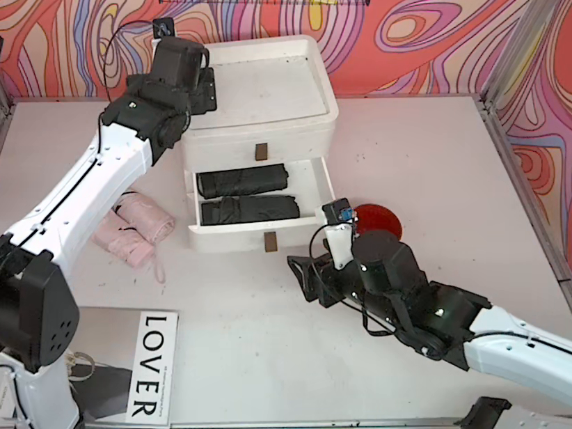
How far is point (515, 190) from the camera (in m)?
1.07
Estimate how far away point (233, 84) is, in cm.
94.3
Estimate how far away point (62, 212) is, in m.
0.51
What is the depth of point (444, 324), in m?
0.58
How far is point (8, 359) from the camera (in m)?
0.53
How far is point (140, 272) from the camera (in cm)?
94.9
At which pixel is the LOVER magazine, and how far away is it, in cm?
(124, 365), 80.2 cm
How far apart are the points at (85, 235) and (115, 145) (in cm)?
10.3
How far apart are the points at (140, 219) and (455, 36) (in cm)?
79.7
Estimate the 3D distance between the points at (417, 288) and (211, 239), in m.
0.36
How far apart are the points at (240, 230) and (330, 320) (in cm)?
23.8
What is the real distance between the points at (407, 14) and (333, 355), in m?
0.71
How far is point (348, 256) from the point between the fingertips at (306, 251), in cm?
10.4
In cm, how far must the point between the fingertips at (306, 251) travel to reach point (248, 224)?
10.5
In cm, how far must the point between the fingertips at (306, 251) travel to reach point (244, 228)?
10.7
